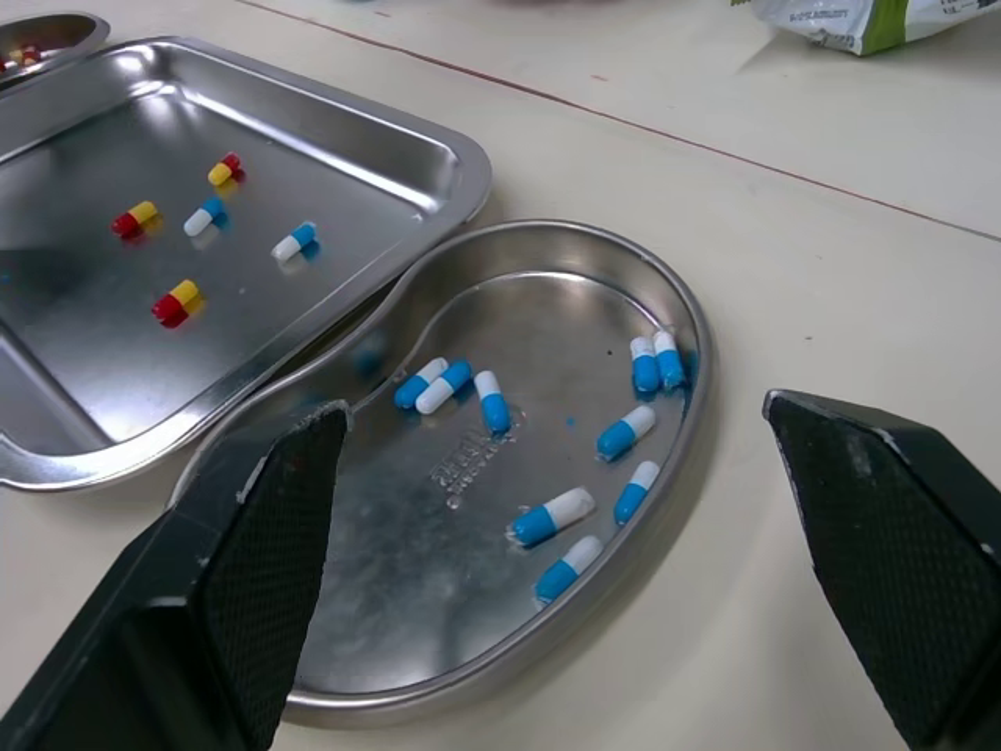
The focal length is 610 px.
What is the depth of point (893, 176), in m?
0.252
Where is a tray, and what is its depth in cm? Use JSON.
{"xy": [426, 618], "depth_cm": 15.6}
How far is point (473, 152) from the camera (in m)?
0.256
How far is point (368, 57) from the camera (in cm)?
38.0
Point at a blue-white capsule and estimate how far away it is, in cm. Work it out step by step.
Pixel: (404, 398)
Edge pixels: (398, 405), (440, 357)
Apparent size = √((440 - 398)² + (405 - 357)²) = 64 px
Actual size ≈ 2.2 cm
Distance from the camera = focal length · actual size / apparent size = 610 · 2.2 / 64 = 21.0 cm
